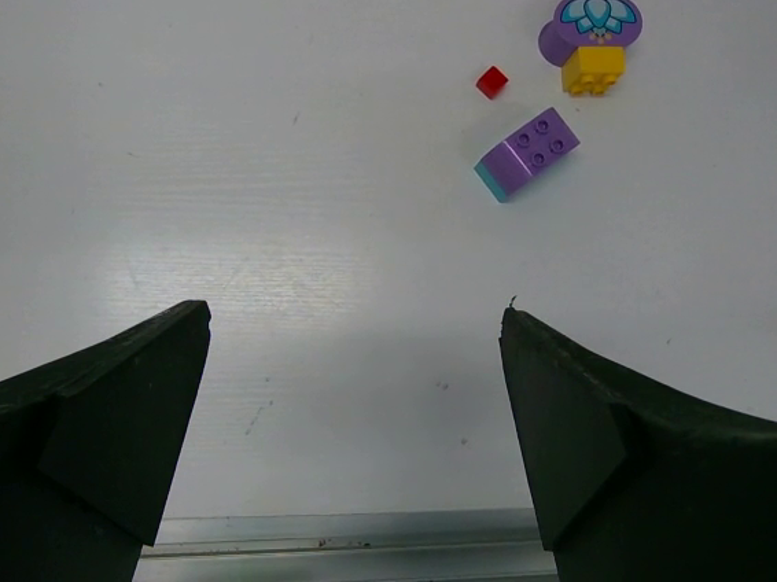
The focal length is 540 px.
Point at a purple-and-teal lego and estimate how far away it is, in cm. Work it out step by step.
Position in the image: (527, 154)
Opposite edges: (487, 184), (565, 123)
Apparent size = √((565 - 487)² + (184 - 123)²) = 99 px
Actual size ≈ 6.3 cm
Depth = focal length · actual size / apparent size = 540 · 6.3 / 99 = 34.4 cm
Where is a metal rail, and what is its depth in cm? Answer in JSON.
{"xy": [348, 527], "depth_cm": 35.5}
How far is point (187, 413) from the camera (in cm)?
13.6
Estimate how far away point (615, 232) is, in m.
0.385
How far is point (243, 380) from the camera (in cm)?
36.1
